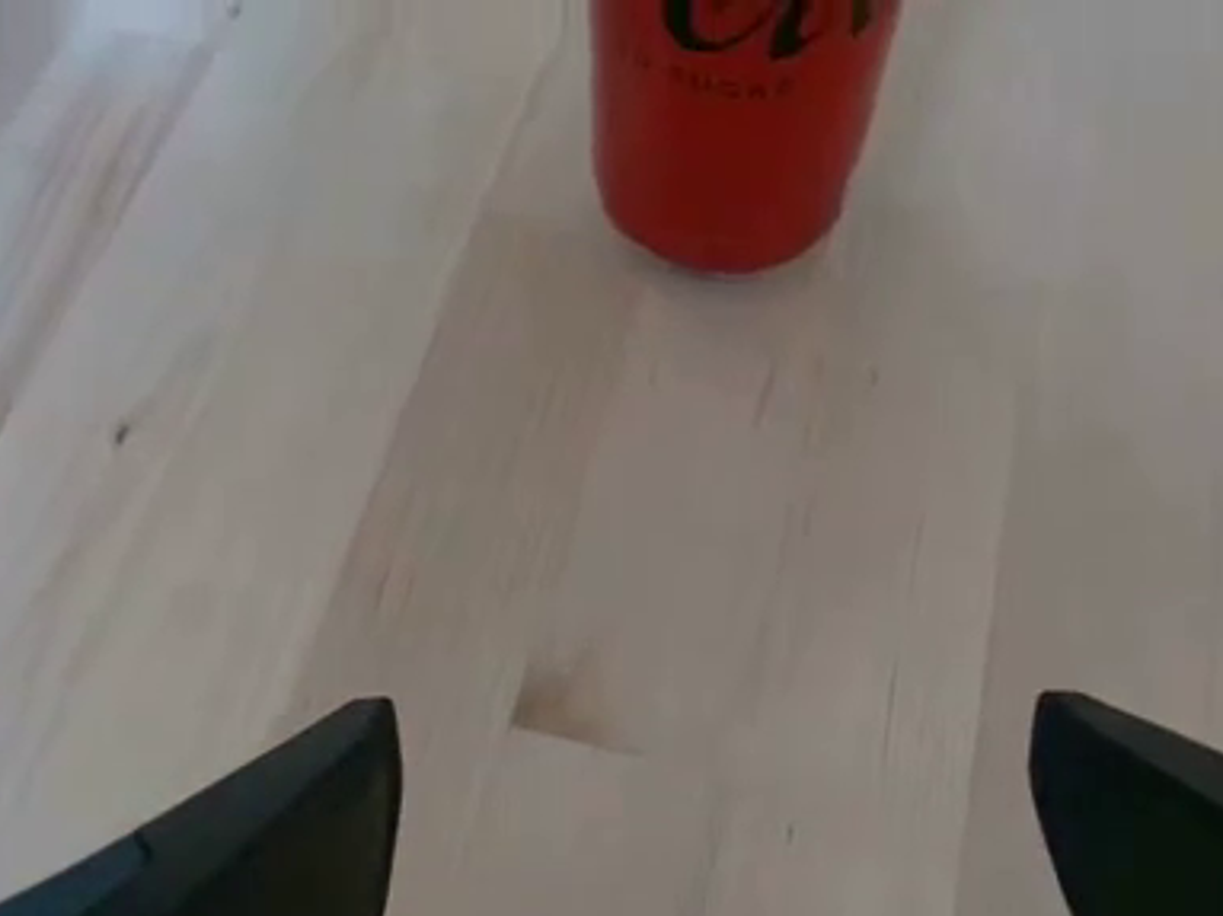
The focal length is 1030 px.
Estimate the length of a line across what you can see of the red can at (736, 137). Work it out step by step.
Physical span ≈ 6.0 cm
Opposite edges: (595, 137), (863, 137)
Span in the image = 863 − 595 = 268 px
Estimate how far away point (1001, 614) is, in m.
0.22
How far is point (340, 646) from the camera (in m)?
0.22
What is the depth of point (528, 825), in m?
0.20
